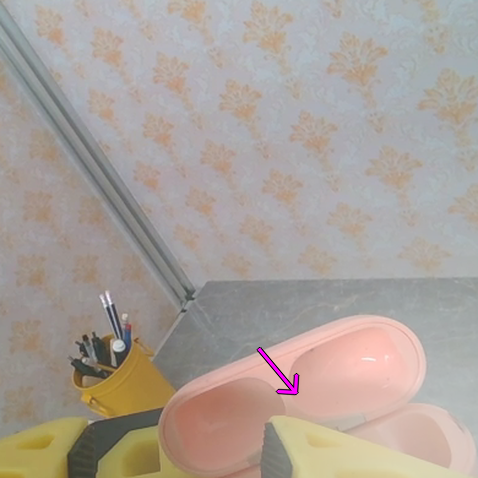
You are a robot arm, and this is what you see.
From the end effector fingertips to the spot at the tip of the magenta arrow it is 3.0 centimeters.
